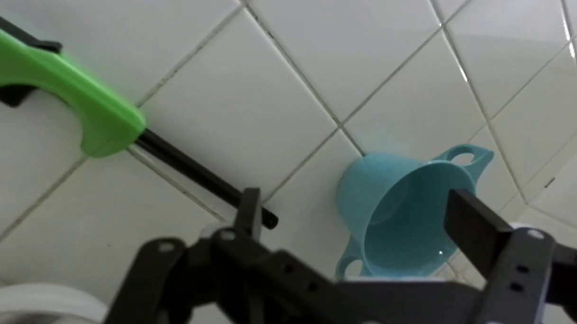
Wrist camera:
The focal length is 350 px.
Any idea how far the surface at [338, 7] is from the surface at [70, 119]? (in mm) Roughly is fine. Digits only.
180
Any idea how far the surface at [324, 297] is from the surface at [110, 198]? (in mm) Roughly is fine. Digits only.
186
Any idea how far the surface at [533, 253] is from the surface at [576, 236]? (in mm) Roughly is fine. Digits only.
457
